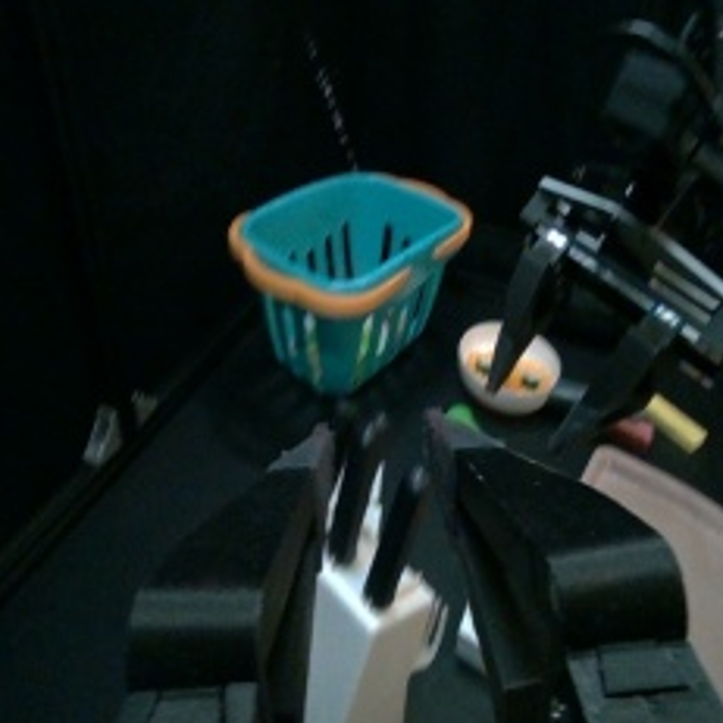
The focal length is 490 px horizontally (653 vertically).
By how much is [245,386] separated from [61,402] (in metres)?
0.183

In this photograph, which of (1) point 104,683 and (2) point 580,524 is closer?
(2) point 580,524

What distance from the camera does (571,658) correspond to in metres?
0.070

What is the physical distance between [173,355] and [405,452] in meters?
0.252

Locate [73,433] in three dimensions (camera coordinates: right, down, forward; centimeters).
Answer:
(-24.2, 4.5, 40.6)

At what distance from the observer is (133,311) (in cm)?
44.7

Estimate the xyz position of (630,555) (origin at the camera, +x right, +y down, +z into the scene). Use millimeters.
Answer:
(41, 22, 73)

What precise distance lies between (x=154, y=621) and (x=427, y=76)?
0.805 metres

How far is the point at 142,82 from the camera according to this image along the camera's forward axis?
0.416 m

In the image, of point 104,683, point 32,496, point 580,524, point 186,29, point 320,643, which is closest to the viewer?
point 580,524

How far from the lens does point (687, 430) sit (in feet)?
1.714

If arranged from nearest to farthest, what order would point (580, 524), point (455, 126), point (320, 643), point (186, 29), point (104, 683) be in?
point (580, 524), point (320, 643), point (104, 683), point (186, 29), point (455, 126)

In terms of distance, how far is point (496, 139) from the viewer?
30.61 inches

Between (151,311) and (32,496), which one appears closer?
(32,496)

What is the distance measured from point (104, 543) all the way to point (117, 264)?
17.6cm

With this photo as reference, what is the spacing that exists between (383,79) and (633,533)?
0.808 m

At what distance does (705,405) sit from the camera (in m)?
0.567

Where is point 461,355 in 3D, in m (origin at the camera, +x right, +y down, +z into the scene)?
(0.116, -0.005, 0.566)

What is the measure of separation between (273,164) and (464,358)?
305mm

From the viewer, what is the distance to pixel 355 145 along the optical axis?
0.841m

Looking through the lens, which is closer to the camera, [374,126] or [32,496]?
[32,496]

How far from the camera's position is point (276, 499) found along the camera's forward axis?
0.100 metres

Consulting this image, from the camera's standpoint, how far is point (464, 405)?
0.543 metres
